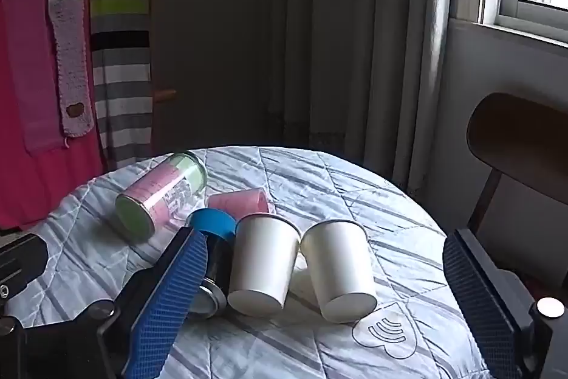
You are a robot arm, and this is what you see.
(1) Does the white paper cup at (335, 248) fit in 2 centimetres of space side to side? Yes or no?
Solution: No
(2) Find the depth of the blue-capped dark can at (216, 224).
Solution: 37.9 centimetres
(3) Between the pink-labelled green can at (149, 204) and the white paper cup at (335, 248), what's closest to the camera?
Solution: The white paper cup
